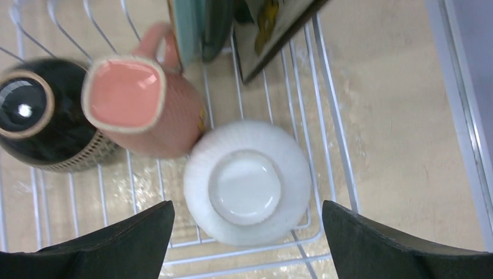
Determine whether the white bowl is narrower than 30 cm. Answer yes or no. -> yes
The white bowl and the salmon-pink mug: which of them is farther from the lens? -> the white bowl
